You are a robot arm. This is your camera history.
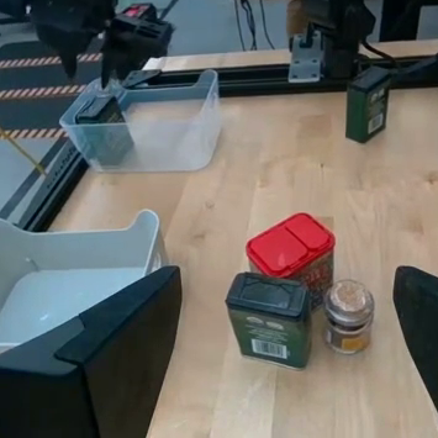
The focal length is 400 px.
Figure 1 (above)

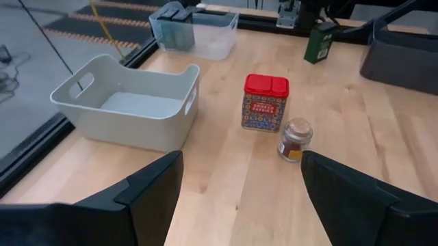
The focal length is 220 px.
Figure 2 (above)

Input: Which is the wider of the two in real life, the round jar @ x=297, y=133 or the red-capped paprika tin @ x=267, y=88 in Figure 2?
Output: the red-capped paprika tin
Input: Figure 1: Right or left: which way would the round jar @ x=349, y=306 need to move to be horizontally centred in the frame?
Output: left
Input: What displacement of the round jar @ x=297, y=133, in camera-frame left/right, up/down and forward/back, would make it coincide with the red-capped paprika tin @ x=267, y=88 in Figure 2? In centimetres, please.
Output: 3.4 centimetres left; 6.6 centimetres up; 3.1 centimetres forward
